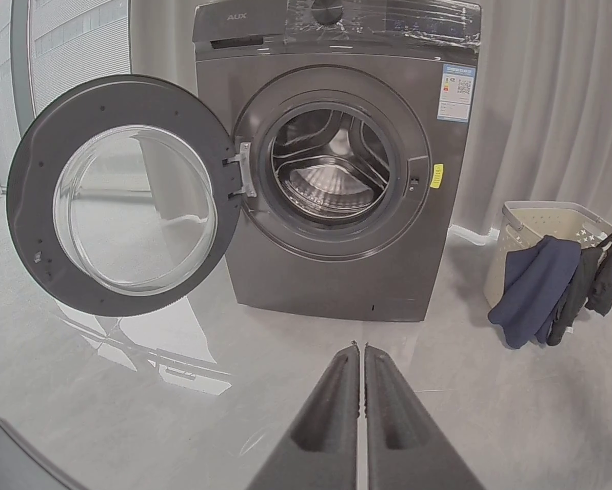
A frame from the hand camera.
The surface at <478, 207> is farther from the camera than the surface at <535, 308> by fifty-three centimetres.
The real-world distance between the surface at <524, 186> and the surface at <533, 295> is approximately seventy centimetres.
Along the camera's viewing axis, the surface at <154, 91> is thirty-nine centimetres out.
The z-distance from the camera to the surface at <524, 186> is ninety-four centimetres.
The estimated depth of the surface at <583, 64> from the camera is fifty-seven centimetres.
